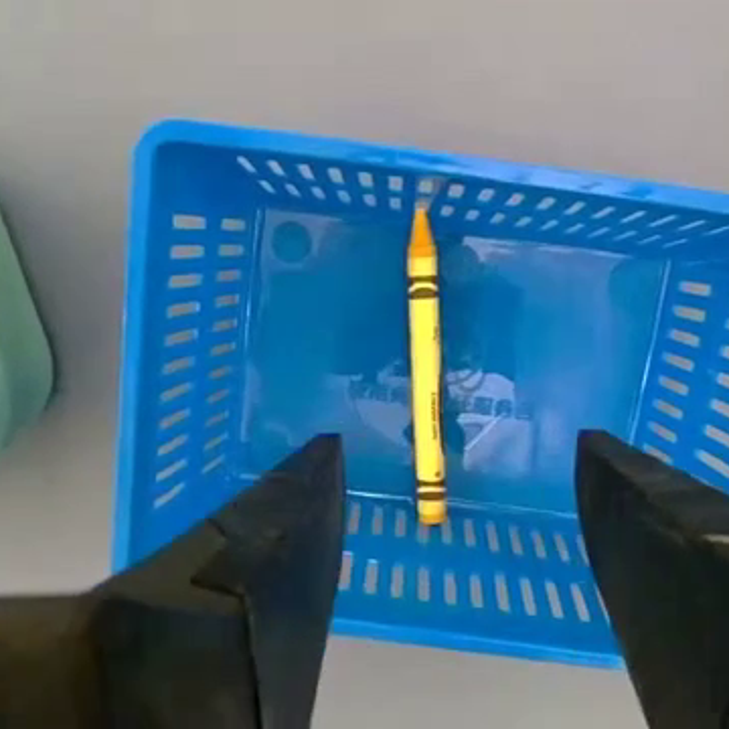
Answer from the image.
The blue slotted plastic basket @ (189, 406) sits 17.0 cm from the camera.
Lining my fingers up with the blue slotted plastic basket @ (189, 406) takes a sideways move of 6.6 cm to the left.
